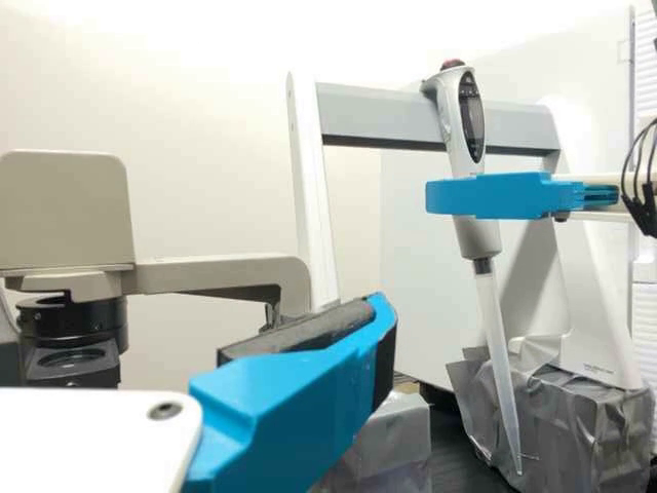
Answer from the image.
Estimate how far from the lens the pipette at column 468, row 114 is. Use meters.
0.387
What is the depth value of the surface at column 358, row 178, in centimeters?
96.2
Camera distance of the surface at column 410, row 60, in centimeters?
98.8
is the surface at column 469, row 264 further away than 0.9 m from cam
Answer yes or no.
No
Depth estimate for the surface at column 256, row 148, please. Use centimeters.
87.8
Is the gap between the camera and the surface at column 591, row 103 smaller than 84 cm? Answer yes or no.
Yes
